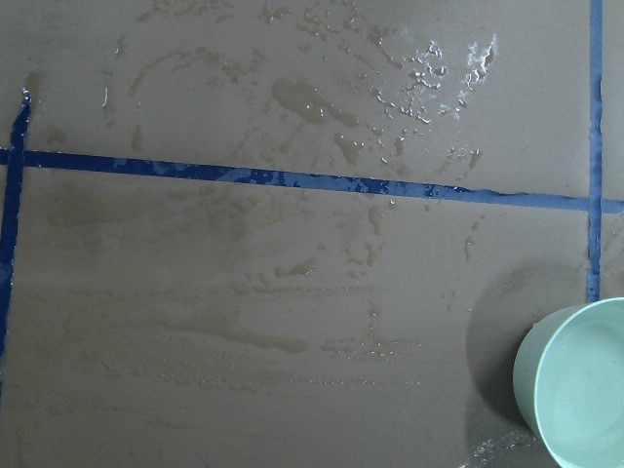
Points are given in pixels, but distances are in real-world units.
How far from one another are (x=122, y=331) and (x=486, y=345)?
9.58 inches

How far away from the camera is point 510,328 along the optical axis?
0.318 metres

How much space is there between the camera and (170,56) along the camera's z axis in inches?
11.79

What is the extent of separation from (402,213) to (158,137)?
0.170 meters

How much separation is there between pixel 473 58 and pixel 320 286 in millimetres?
196

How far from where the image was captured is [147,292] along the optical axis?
291mm

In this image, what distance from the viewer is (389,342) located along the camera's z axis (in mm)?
307

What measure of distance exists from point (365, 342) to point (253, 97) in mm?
182

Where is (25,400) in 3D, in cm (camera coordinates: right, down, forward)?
(-17.7, 10.1, 27.9)

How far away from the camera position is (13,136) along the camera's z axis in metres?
0.285

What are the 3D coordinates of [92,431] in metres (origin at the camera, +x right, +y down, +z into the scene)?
(-0.138, 0.122, 0.283)

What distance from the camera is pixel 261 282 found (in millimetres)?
299

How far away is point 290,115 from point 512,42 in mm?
172

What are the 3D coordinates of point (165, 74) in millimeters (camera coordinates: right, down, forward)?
(-97, -107, 298)

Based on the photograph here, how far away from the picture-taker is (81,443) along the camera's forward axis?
0.924 ft

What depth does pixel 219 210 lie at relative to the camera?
29.9 cm

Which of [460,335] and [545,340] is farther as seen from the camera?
[460,335]

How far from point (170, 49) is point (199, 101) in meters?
0.040

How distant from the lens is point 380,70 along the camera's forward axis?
0.316 meters

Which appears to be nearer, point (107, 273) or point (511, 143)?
point (107, 273)

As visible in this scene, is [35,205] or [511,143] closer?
[35,205]
